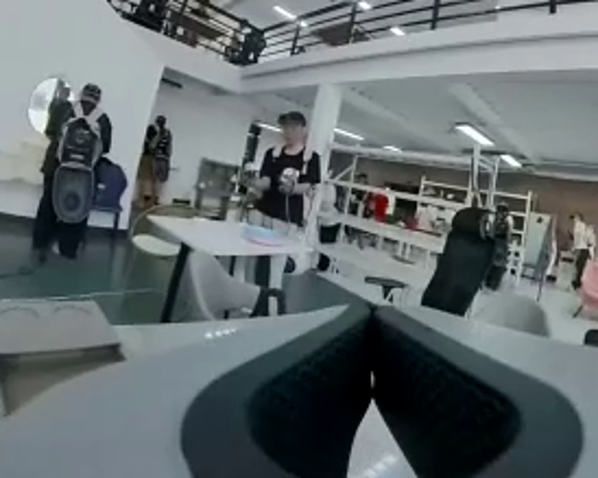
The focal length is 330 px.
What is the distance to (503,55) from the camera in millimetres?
2146

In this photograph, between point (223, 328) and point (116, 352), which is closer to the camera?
point (116, 352)

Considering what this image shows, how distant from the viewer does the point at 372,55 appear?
325.4 centimetres

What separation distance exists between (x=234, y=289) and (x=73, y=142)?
6.621 feet

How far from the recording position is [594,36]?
1.522 m

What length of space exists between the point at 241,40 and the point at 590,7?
19.884 feet

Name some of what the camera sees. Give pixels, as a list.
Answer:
- box (51, 330)

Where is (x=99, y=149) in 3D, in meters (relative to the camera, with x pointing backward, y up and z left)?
(-2.618, 0.659, 1.714)

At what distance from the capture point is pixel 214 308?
1.422 meters

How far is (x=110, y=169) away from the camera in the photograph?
11.100 ft

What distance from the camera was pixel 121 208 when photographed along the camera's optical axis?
11.745 feet

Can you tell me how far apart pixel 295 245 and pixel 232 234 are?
0.371 meters

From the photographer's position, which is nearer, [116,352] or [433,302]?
[116,352]

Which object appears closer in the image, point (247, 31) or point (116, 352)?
point (116, 352)

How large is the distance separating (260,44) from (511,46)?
5264 mm

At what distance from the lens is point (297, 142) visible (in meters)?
2.323

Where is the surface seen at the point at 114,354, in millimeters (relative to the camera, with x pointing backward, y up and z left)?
(-649, -238, 362)

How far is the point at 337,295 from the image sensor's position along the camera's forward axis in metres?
3.763
